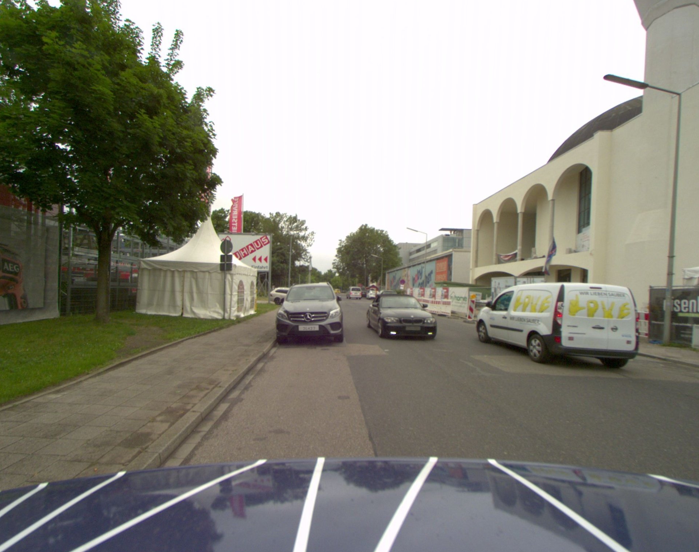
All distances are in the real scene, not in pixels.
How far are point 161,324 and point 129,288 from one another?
4.61 metres

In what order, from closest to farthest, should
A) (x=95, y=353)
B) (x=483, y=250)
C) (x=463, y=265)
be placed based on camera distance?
(x=95, y=353) < (x=483, y=250) < (x=463, y=265)

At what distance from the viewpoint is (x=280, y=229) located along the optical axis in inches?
3056

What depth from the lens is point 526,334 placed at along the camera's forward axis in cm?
789

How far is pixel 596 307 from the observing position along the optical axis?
257 inches

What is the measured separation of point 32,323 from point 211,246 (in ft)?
22.7

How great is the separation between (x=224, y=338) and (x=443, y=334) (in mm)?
7845

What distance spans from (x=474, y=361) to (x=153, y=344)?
7.94m

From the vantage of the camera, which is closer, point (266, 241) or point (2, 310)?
point (2, 310)

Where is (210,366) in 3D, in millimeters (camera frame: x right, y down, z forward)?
(-2884, 1854, 6511)

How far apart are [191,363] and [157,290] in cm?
805

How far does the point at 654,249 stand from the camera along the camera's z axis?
1847cm

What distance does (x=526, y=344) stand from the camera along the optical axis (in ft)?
25.8

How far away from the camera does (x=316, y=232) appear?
3046 inches

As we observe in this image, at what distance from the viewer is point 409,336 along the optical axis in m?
10.3

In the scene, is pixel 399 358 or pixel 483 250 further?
pixel 483 250

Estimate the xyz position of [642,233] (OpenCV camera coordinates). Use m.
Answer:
(15.29, -2.20, 19.13)

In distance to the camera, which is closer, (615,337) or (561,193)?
(615,337)

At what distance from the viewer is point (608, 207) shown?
72.5 ft

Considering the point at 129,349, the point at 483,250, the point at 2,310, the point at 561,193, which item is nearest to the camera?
the point at 129,349

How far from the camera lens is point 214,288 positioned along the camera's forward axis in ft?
43.7

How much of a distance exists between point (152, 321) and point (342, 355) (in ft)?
25.8

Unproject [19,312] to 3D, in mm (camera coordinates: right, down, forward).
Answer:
(-9600, 1063, 8807)
